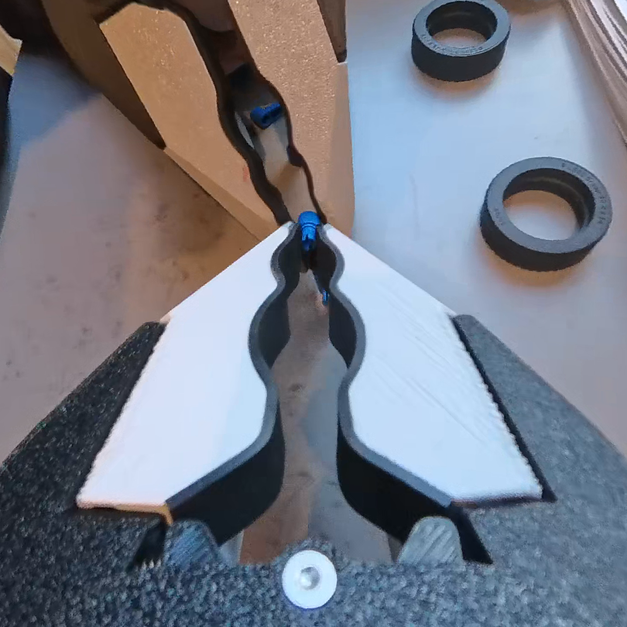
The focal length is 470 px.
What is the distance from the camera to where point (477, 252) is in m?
0.18

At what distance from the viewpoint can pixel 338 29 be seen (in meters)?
0.13

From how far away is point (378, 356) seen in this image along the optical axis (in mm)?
88

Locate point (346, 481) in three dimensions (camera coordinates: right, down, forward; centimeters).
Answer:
(0.5, 2.7, 8.0)

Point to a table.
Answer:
[460, 38]

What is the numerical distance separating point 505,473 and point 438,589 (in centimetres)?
2.2

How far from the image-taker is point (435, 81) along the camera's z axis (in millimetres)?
211

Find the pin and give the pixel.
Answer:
(308, 228)

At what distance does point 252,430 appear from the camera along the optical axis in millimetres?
75

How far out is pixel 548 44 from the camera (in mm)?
210

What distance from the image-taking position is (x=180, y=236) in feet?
0.66

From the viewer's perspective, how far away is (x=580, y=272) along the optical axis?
0.560 ft

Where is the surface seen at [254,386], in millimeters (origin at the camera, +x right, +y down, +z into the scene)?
(-10, 12, 82)
